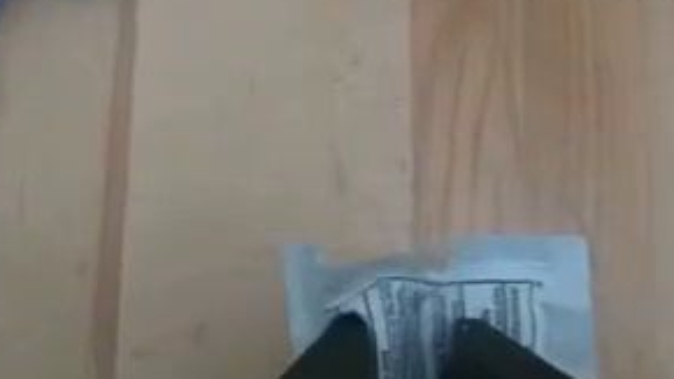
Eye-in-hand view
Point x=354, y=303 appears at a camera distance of 105 millimeters.
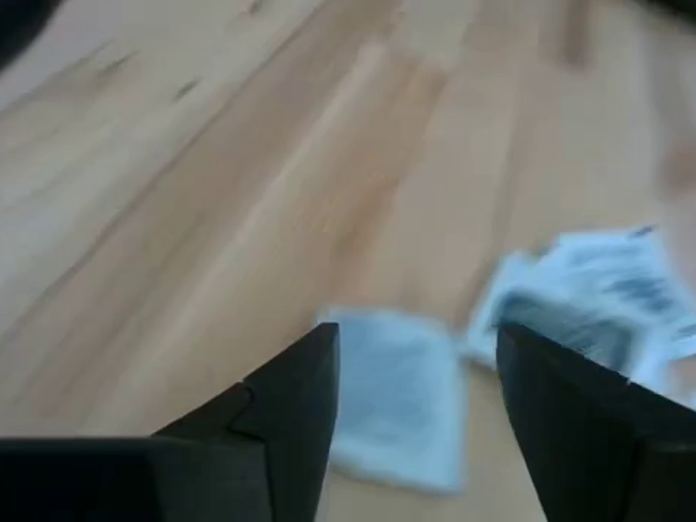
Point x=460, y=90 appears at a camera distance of 255 millimeters.
